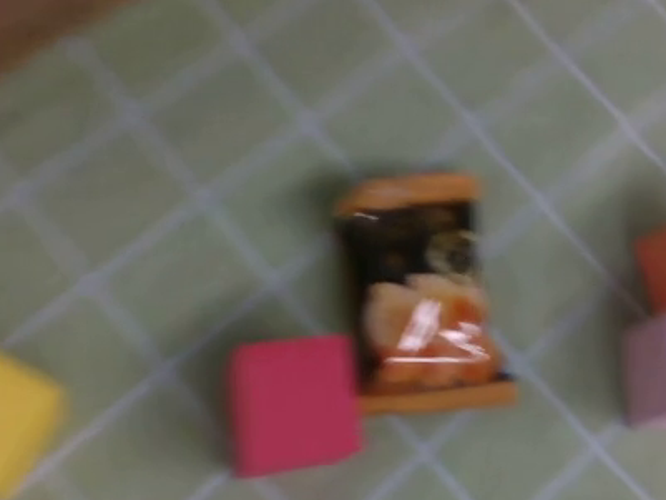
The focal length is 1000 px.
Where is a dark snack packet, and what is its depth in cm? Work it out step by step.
Location: (429, 354)
Opposite edges: (408, 177), (440, 409)
Span in pixels = √((440 − 408)² + (409 − 177)²) = 234 px
True span ≈ 8.1 cm
Distance from the camera = focal length × true span / span in pixels = 1000 × 8.1 / 234 = 34.6 cm
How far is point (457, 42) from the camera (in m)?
0.402
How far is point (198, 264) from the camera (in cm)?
35.5
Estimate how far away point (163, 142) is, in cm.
36.5
